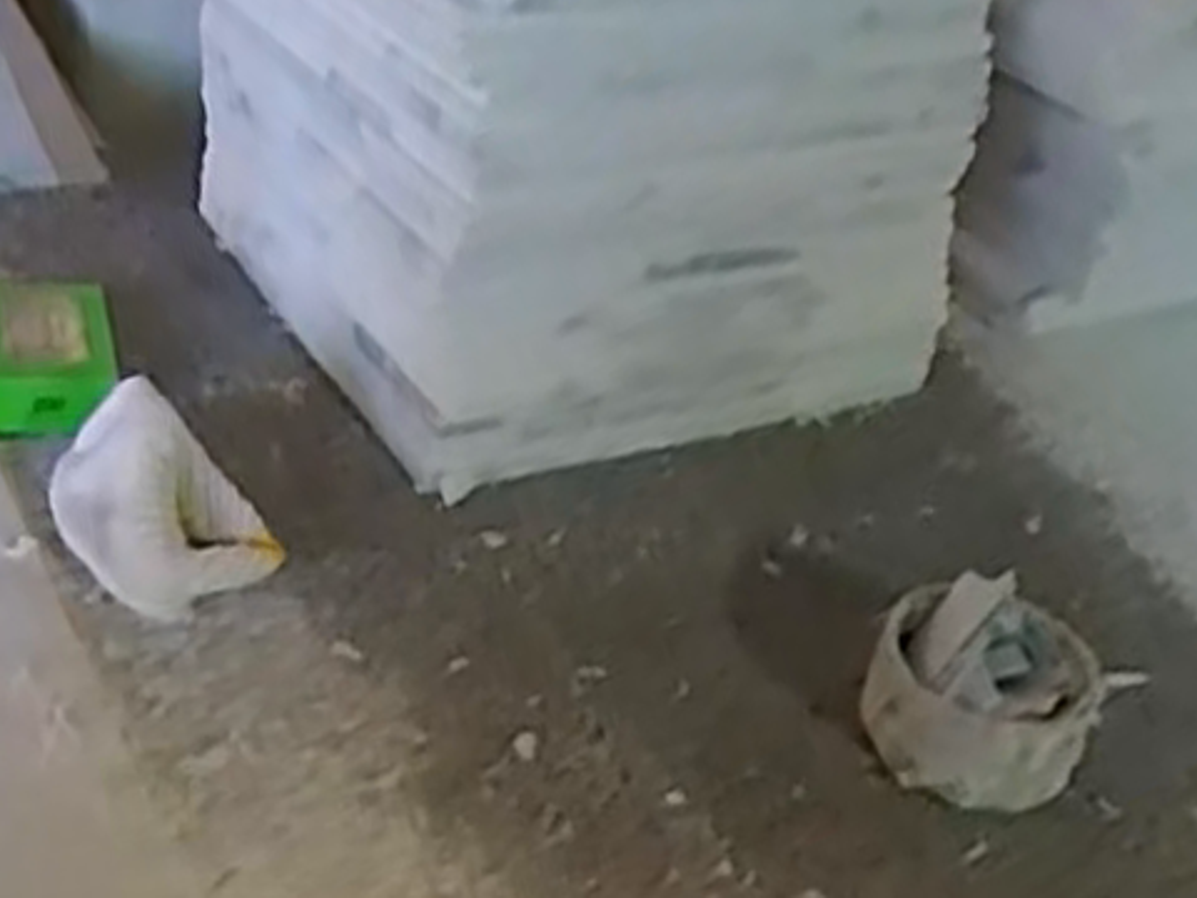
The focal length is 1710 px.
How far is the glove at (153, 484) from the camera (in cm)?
71.4
